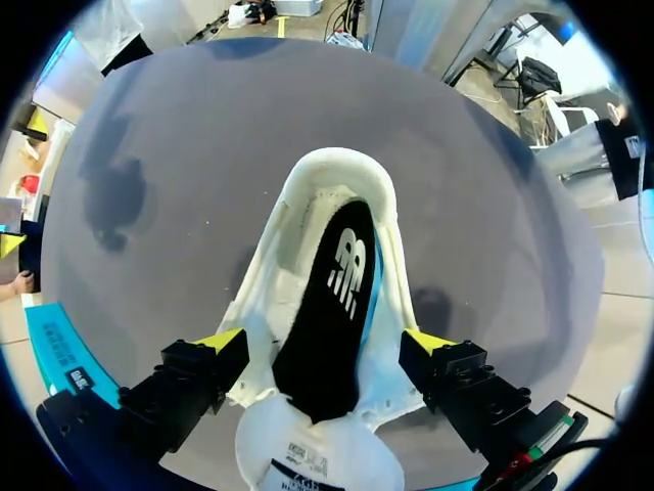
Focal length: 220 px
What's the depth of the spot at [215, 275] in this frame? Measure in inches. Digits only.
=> 7.6
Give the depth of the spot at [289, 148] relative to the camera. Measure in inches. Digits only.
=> 7.8
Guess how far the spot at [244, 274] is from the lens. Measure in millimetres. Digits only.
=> 194
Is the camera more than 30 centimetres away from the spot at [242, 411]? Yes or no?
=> No
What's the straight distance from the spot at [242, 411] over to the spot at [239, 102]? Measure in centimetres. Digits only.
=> 36.7
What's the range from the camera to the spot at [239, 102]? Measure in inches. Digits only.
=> 7.9
